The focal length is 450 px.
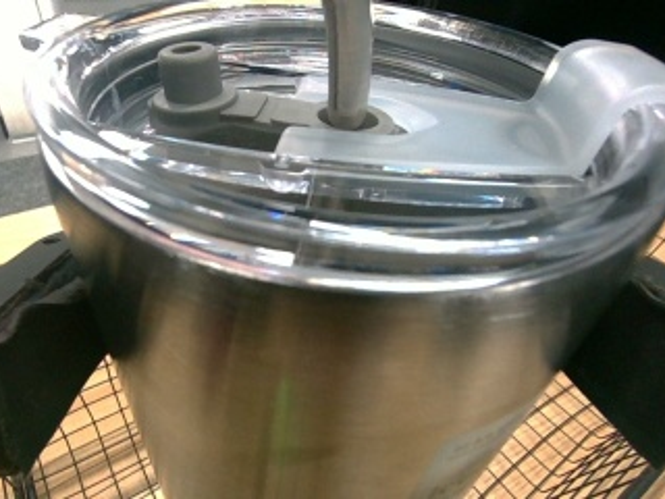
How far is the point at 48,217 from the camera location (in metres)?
0.308

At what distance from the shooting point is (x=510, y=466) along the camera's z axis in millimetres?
235

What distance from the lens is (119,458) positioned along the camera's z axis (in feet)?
0.665

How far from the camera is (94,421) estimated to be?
0.211 m

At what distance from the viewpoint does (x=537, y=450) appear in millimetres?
245

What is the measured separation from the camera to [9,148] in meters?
1.342

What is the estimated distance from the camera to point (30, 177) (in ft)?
4.121

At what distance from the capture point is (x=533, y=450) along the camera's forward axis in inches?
9.57

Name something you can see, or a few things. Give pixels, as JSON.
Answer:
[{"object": "clear plastic lid", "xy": [373, 140]}, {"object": "steel tumbler", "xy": [321, 352]}]
